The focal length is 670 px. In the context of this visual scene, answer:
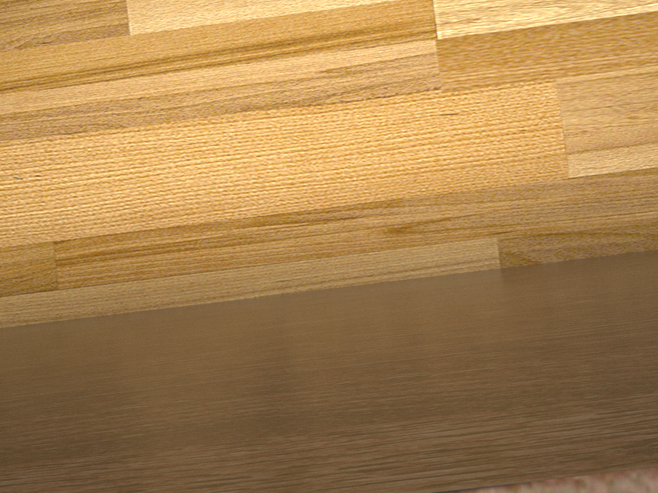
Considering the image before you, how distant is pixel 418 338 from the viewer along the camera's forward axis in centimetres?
62

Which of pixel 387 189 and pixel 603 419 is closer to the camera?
pixel 603 419

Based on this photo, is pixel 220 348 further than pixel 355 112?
No

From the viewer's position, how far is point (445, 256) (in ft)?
4.09

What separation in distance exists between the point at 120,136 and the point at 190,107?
143 millimetres

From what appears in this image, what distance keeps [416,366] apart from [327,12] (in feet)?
2.97

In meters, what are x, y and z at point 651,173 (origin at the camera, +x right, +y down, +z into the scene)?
(0.59, -0.13, 1.22)

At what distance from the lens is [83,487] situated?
33cm

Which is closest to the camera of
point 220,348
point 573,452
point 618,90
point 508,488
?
point 508,488

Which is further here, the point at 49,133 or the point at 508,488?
the point at 49,133

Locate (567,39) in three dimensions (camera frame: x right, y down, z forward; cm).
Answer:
(44, -38, 122)

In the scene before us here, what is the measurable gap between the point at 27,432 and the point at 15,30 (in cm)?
105

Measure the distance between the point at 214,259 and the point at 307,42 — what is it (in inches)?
17.3

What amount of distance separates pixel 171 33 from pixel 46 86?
10.1 inches

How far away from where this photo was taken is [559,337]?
0.55 metres

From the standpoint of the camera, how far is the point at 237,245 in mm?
1263

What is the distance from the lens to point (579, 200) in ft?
4.03

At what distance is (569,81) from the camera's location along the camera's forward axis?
122 centimetres

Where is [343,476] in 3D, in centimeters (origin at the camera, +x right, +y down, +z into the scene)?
(1, 10, 30)

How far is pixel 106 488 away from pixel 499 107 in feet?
3.49

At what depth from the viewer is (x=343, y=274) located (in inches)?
49.4

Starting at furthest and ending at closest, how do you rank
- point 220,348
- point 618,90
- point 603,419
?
point 618,90, point 220,348, point 603,419

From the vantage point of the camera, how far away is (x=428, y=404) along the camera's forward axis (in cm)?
40
